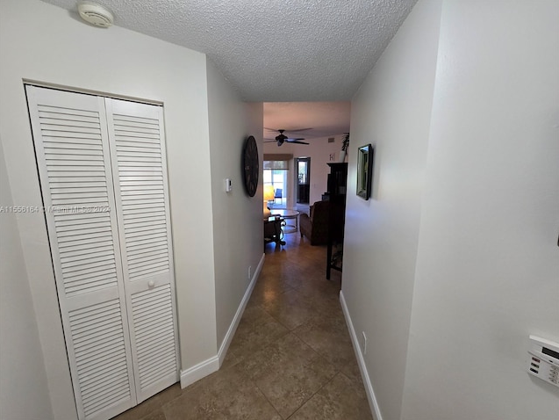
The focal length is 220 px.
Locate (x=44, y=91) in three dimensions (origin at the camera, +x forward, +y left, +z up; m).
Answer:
(1.06, 1.12, 0.56)

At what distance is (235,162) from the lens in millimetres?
2128

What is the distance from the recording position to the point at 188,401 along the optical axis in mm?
1524

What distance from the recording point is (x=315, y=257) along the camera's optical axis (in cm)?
420

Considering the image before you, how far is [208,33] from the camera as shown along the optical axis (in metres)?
1.22

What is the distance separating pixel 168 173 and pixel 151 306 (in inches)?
34.6

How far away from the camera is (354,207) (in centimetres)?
216

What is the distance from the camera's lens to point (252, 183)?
8.88 ft

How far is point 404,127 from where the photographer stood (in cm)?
110

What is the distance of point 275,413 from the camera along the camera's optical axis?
145 cm

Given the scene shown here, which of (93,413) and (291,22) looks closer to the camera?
(291,22)

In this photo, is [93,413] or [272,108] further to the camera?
[272,108]

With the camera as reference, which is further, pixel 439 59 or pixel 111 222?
pixel 111 222

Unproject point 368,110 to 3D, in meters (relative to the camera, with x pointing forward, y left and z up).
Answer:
(1.76, -0.70, 0.78)

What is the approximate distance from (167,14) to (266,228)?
383 centimetres

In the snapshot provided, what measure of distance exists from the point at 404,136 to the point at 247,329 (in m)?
2.14

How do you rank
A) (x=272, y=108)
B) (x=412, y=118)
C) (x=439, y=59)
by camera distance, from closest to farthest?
(x=439, y=59) < (x=412, y=118) < (x=272, y=108)

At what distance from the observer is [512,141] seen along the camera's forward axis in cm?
66

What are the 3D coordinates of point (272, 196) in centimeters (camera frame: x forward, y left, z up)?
(488, 16, 30)

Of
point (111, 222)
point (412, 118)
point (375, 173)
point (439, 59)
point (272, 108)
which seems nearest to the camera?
point (439, 59)

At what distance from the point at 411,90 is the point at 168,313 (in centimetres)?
194

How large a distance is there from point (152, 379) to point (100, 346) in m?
0.45

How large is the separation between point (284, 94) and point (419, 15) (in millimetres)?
1368
